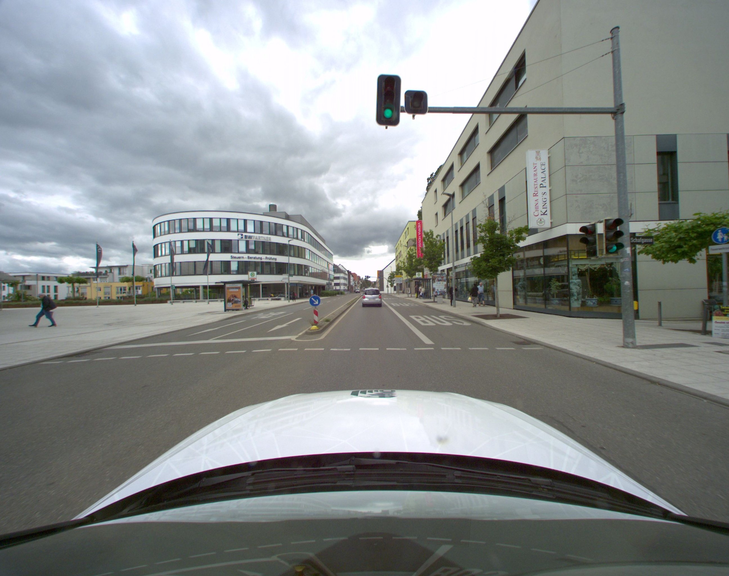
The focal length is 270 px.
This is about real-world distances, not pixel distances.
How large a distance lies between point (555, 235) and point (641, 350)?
7.94 meters

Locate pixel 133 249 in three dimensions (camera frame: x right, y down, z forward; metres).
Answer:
(-32.80, -5.00, 37.90)

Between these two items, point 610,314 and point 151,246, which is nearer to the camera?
point 610,314

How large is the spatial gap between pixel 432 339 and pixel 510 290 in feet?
36.2

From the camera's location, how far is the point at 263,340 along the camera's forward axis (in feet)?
27.6

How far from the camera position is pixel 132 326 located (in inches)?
593

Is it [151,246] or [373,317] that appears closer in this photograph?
[373,317]

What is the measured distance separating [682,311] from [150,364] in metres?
19.3

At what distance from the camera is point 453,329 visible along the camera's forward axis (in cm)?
1008

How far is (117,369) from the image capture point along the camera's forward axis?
5803 mm

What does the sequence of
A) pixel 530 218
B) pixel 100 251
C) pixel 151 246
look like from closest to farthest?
pixel 530 218
pixel 100 251
pixel 151 246

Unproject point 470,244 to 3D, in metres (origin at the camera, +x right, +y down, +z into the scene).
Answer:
(8.58, -3.49, 23.11)

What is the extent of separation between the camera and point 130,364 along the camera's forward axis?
625 cm

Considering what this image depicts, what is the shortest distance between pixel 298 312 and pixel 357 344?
42.7 feet

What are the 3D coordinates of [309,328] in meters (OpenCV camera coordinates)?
(-2.13, 1.47, 9.69)

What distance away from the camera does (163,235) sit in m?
47.6

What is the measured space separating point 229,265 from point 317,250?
26.9m

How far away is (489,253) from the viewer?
12840 millimetres

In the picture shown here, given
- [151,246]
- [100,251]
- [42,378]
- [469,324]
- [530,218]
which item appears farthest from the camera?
[151,246]

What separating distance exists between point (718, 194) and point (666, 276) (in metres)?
4.20

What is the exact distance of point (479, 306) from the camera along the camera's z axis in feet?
62.0

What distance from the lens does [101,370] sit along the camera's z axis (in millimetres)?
5892
